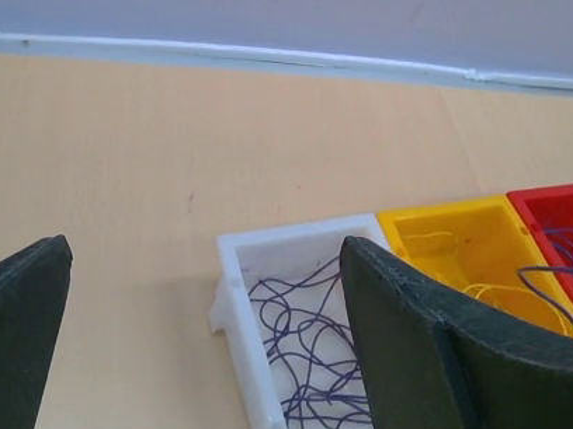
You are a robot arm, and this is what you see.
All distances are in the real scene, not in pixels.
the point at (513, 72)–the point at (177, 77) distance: 40.6 centimetres
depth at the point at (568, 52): 66.4 centimetres
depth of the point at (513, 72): 67.7 centimetres
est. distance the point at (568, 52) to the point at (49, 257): 68.9 centimetres
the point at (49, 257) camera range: 12.8 centimetres
